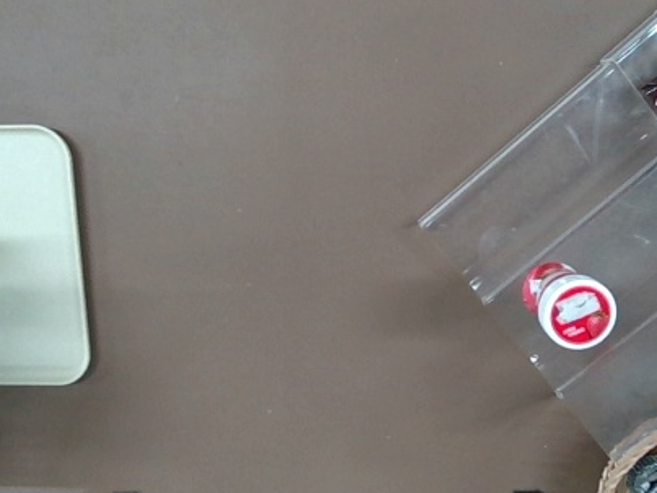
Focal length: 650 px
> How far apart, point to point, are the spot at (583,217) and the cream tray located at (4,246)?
21.3 inches.
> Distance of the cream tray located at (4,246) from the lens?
25.1 inches.
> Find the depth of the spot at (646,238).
22.8 inches.
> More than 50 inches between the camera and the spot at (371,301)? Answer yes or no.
No.
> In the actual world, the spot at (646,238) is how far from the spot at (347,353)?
11.8 inches.
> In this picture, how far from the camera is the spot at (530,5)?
21.9 inches.
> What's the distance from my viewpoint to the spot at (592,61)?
22.0 inches.
